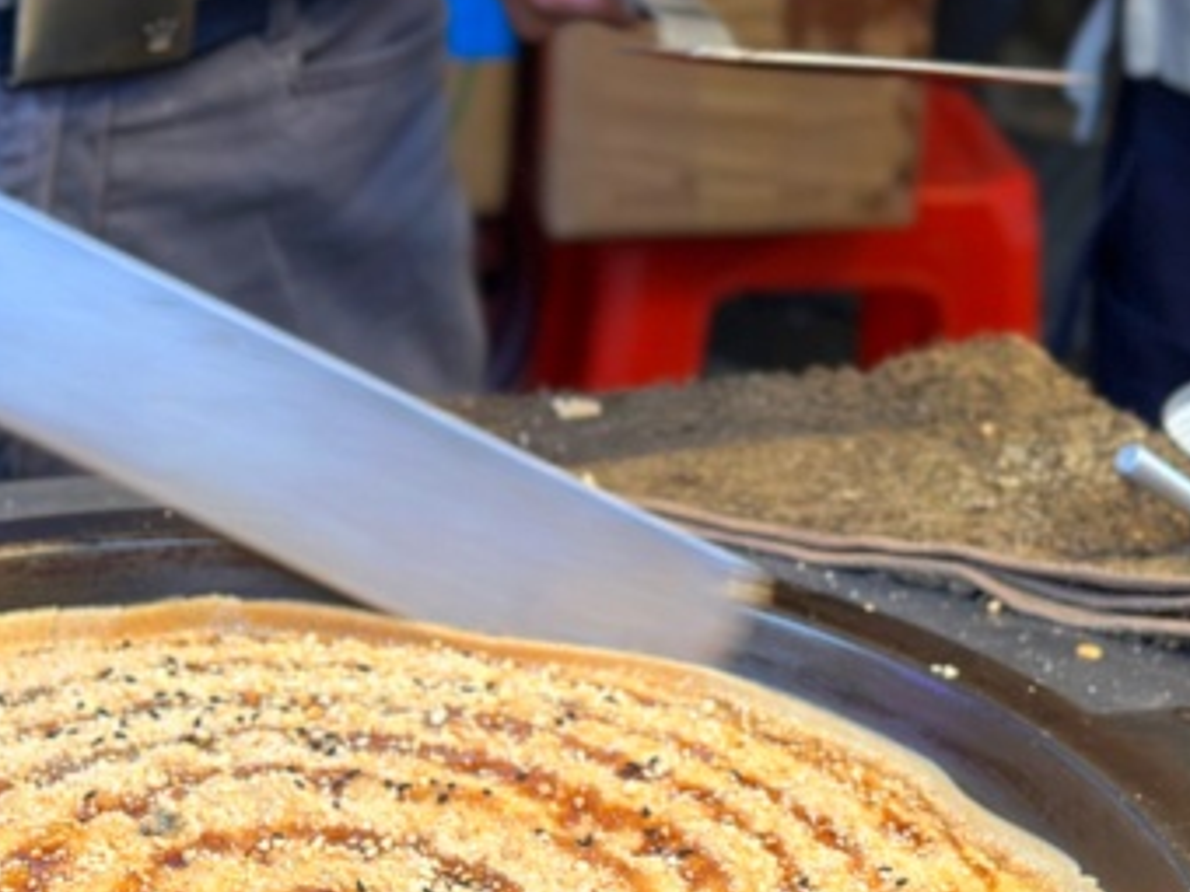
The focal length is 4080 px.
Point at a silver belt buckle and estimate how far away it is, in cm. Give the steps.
Position in the image: (96, 22)
Opposite edges: (15, 29), (194, 15)
Span in pixels = √((194 − 15)² + (29 − 15)²) = 180 px
Real span ≈ 5.3 cm
Depth = focal length × real span ÷ span in pixels = 4080 × 5.3 ÷ 180 = 120.1 cm
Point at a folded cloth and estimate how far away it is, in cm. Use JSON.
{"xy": [950, 498], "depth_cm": 117.9}
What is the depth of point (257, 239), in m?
1.304
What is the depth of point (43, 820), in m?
1.046
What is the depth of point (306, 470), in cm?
98.2
